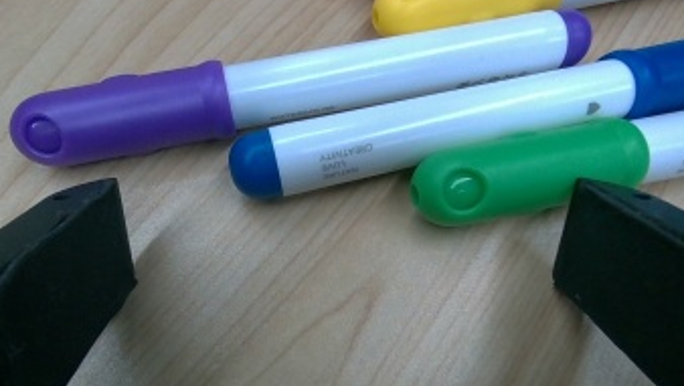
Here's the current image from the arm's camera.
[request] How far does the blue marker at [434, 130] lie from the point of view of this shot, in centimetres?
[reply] The camera is 9.6 cm from the blue marker at [434, 130].
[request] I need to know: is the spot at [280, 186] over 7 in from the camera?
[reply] no
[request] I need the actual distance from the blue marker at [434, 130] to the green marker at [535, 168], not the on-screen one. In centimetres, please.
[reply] ~2.2 cm
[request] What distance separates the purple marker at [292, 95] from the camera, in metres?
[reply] The purple marker at [292, 95] sits about 0.098 m away.
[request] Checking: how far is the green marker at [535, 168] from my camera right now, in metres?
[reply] Close to 0.091 m.
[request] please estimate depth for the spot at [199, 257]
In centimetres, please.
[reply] 9.5 cm.
